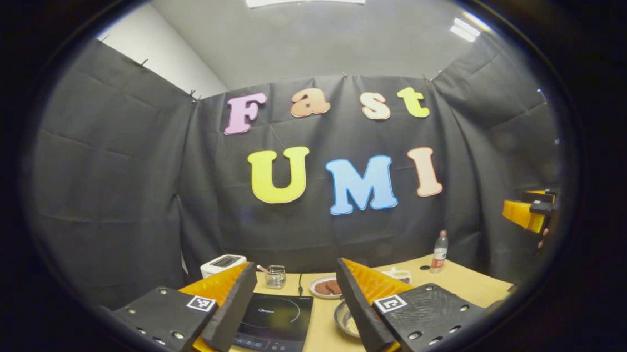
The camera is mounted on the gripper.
Is the gap between the camera and the surface at [342, 132] smaller than 18 inches? (yes/no)
No.
In this picture, how far from the camera is the surface at [263, 97]? (Unit: inches)
45.6 inches.
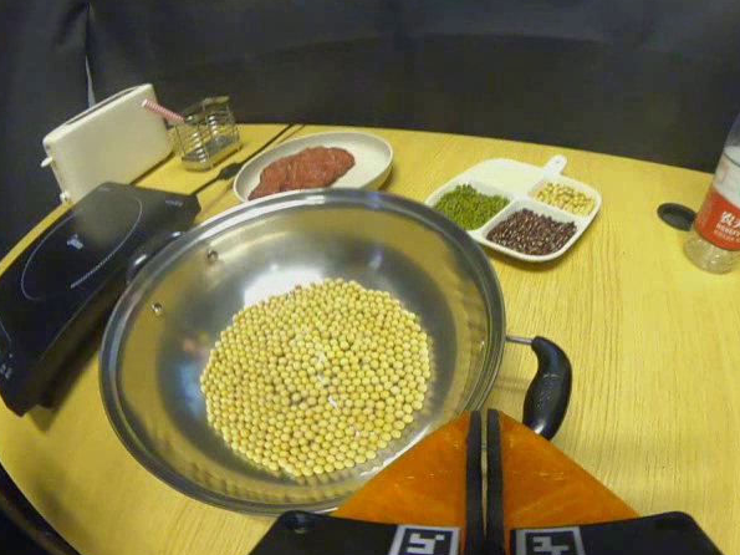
Is the gap between the camera and the pot at [184, 317] smaller than 27 inches? (yes/no)
Yes.
In this picture, how far from the camera is the desk at [684, 376]? (Unit: inches)
8.6 inches.
